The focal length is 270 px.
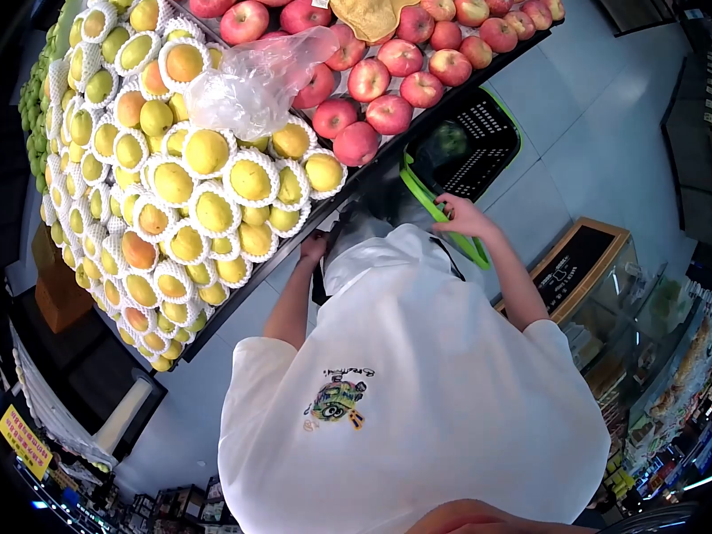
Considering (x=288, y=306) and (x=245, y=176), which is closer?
(x=245, y=176)

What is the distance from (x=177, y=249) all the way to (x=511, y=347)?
54.5 centimetres

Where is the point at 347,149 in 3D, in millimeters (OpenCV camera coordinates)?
(-15, -196, 427)

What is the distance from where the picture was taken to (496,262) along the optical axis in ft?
1.584

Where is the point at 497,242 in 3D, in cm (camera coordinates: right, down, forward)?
(27.8, -4.6, 48.5)

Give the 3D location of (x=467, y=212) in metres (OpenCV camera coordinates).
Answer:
(0.234, -0.114, 0.534)

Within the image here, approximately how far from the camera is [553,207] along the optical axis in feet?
4.666

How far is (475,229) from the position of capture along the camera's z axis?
52.3 centimetres

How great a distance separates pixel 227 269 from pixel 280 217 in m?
0.158

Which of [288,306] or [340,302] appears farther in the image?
[288,306]

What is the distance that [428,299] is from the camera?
0.370 metres

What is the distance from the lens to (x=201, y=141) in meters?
0.315

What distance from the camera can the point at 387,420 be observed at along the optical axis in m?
0.221

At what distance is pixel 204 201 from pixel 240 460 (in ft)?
1.220

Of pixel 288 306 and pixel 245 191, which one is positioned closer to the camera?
pixel 245 191

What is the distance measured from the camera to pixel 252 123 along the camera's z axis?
319mm

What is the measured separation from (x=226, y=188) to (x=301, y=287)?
0.268m

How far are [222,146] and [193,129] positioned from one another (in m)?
0.070

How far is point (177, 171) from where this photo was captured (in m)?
0.345

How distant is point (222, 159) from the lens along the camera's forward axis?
0.353 metres

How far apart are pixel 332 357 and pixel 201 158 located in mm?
328
